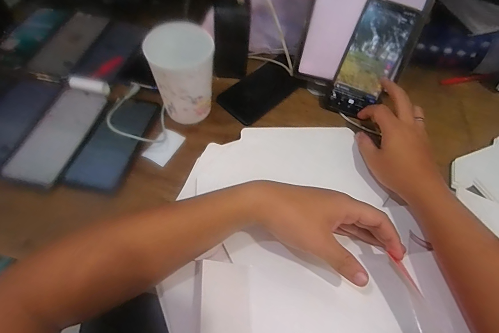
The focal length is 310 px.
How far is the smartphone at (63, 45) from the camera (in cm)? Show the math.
Edge pixels: (94, 15), (43, 76)
Actual size across the view: about 14.4 cm
Apparent size = sqrt((94 - 43)^2 + (76 - 15)^2) = 80 px
Depth = focal length * actual size / apparent size = 310 * 14.4 / 80 = 55.8 cm
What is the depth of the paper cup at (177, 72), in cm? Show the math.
Edge pixels: (165, 22), (204, 119)
Actual size across the view: about 14.8 cm
Apparent size = sqrt((204 - 165)^2 + (119 - 22)^2) = 105 px
Depth = focal length * actual size / apparent size = 310 * 14.8 / 105 = 43.7 cm
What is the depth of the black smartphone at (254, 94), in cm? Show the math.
Edge pixels: (230, 115), (287, 70)
Actual size across the view: about 12.2 cm
Apparent size = sqrt((287 - 230)^2 + (115 - 70)^2) = 73 px
Depth = focal length * actual size / apparent size = 310 * 12.2 / 73 = 51.8 cm
